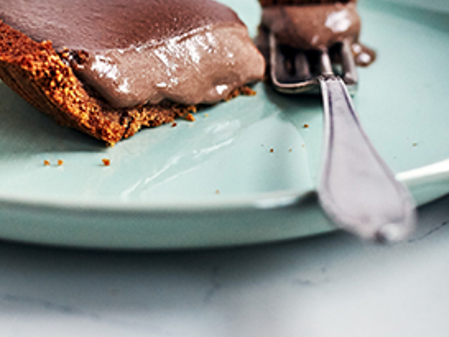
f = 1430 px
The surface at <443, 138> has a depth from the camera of 38 centimeters.
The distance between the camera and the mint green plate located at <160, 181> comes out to 35 centimeters.
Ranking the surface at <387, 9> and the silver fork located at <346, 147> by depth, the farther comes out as the surface at <387, 9>.
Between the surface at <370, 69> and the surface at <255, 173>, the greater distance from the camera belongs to the surface at <370, 69>.
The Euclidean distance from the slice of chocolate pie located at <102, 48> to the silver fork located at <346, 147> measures 8 centimeters.
